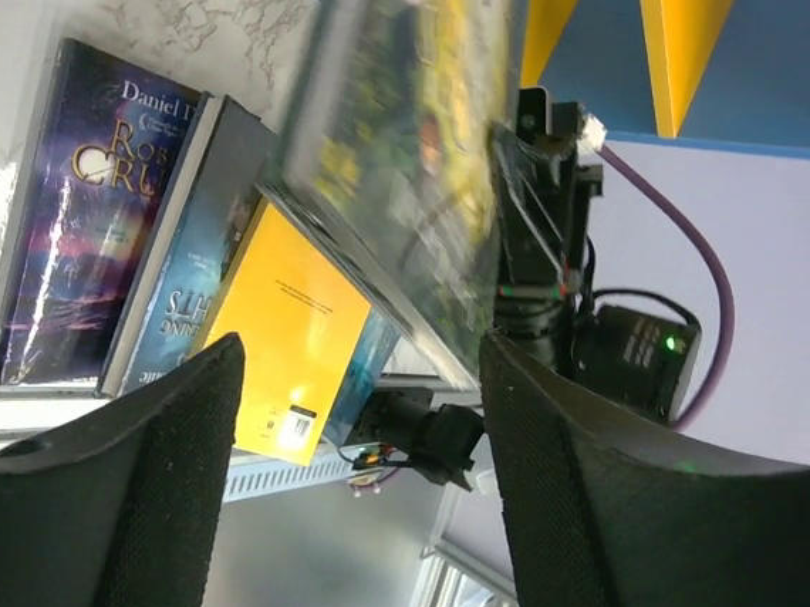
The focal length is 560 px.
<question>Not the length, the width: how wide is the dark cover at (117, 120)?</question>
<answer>7.5 cm</answer>
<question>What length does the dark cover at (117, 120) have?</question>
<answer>21.4 cm</answer>
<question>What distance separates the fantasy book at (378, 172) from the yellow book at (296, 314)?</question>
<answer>33.5 cm</answer>
